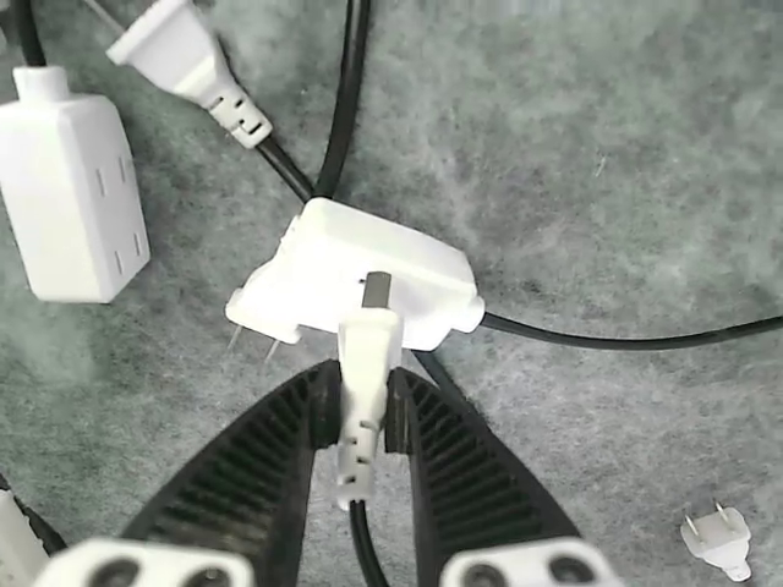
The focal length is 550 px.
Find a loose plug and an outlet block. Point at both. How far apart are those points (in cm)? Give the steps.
Loose plug: at (178, 49), depth ≈ 13.1 cm
Outlet block: at (67, 196), depth ≈ 13.2 cm
Difference across the image ≈ 4.4 cm
Depth difference = 13.2 - 13.1 = 0.1 cm
Total distance = √(difference across the image² + depth difference²) = √(4.4² + 0.1²) = 4.4 cm
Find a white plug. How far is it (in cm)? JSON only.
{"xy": [367, 336], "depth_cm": 12.8}
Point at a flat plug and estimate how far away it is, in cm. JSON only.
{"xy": [378, 294], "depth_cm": 13.5}
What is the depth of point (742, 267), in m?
0.169
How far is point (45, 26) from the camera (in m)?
0.138
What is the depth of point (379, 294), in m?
0.135
